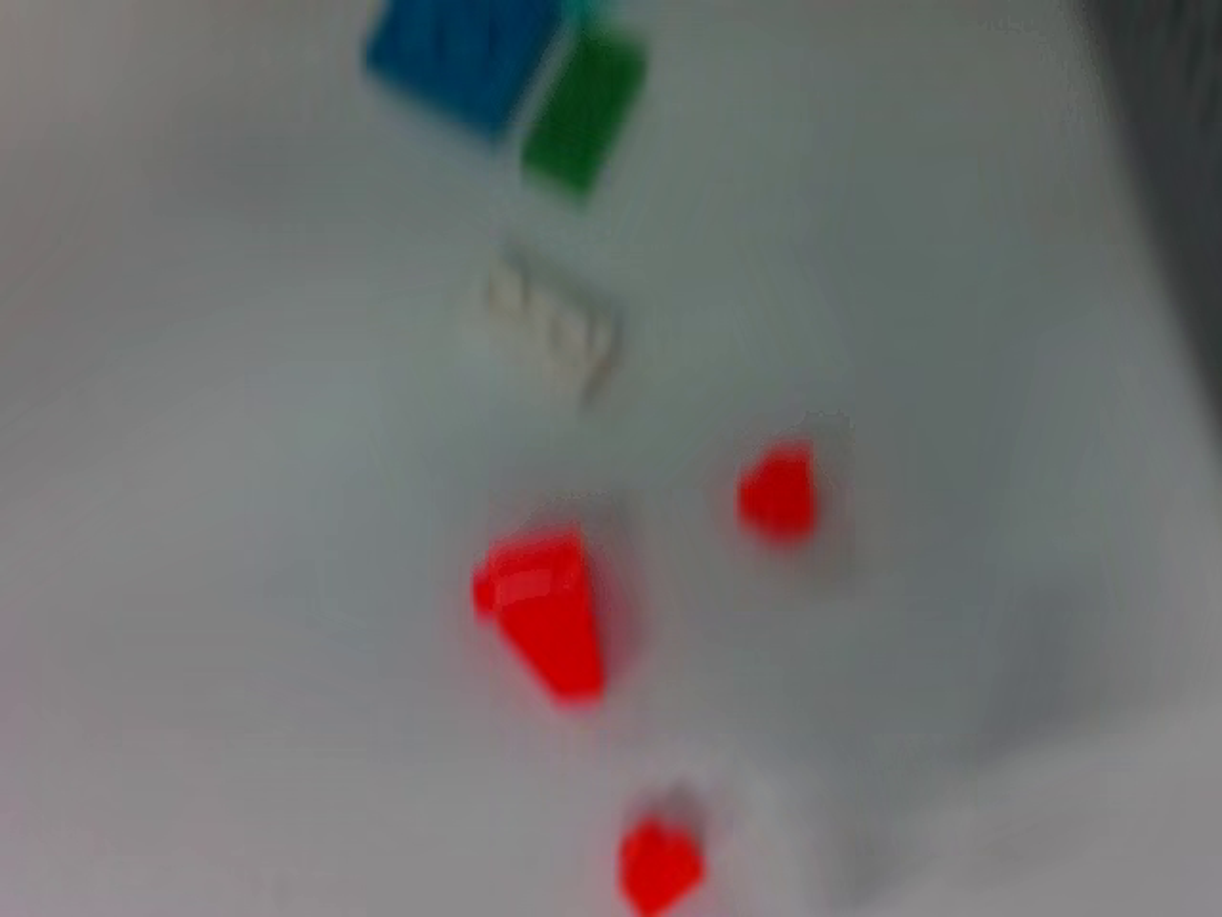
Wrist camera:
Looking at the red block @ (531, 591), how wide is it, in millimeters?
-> 19 mm
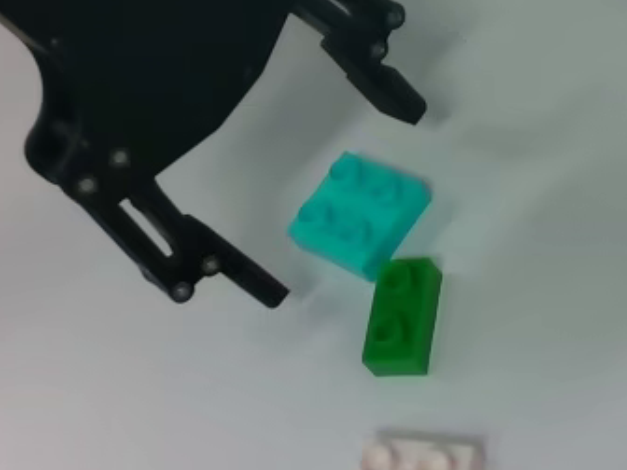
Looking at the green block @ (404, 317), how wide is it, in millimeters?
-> 17 mm
